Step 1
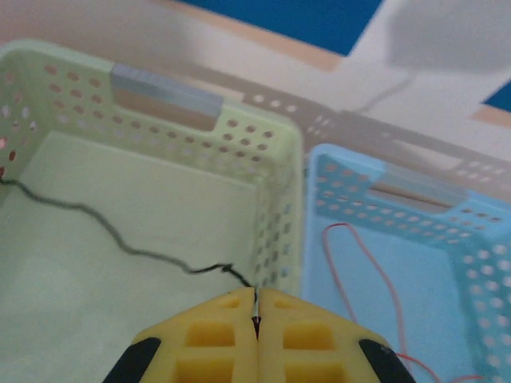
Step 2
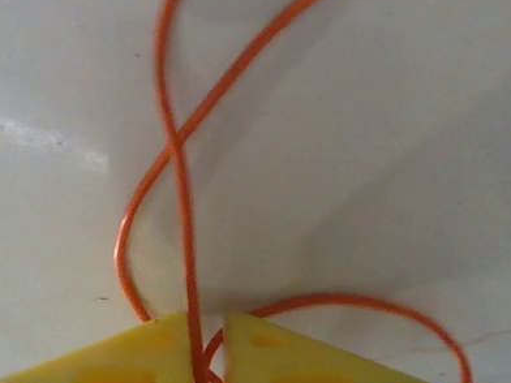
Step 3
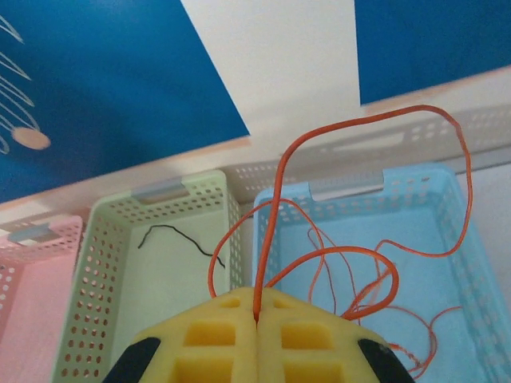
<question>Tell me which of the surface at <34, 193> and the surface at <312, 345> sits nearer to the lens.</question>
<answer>surface at <312, 345></answer>
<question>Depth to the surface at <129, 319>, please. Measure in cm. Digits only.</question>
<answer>43.0</answer>
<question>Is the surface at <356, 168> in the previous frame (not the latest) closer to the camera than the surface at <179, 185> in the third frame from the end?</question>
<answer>Yes</answer>
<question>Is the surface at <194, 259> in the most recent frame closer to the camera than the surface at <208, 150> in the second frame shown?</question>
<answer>No</answer>
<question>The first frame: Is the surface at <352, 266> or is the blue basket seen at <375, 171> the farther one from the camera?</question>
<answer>surface at <352, 266></answer>
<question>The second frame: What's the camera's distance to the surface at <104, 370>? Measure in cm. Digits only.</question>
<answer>7.3</answer>
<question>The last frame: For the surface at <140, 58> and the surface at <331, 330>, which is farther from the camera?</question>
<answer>surface at <140, 58></answer>
